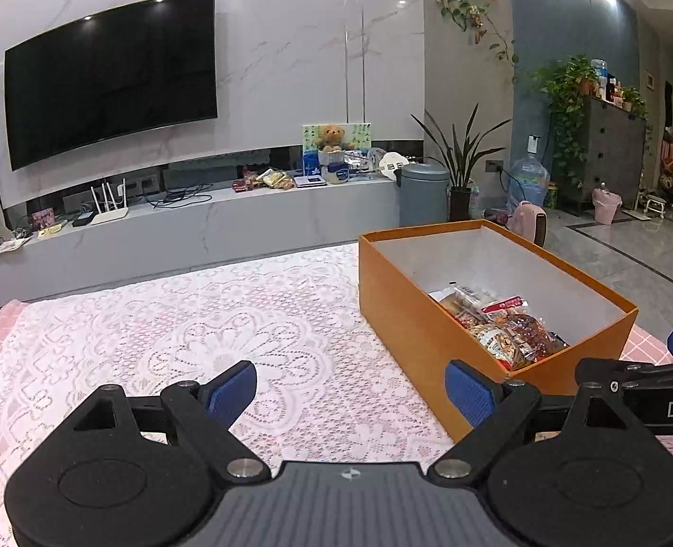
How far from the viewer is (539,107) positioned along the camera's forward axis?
6.450ft

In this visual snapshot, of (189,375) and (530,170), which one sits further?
(530,170)

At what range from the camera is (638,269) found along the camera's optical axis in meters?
1.383

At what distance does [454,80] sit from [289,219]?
1.294m

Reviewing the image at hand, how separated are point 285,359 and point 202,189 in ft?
5.213

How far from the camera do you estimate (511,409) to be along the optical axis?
0.077m

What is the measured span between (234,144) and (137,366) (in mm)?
1525

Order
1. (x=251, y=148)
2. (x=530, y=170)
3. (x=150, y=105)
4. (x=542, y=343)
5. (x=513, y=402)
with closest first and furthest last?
(x=513, y=402) < (x=542, y=343) < (x=150, y=105) < (x=251, y=148) < (x=530, y=170)

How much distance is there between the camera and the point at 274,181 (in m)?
1.677

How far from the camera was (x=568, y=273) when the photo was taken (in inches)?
14.51

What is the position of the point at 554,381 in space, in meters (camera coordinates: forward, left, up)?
(0.224, -0.166, -0.082)

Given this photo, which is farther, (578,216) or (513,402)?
(578,216)

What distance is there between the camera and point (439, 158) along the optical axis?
1.963 meters

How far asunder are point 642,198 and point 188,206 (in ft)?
12.015

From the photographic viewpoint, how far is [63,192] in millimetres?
1482

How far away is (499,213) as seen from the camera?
6.536 feet

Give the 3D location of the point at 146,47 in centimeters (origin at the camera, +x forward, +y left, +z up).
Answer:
(122.8, 90.6, 106.5)

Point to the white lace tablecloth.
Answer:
(168,329)
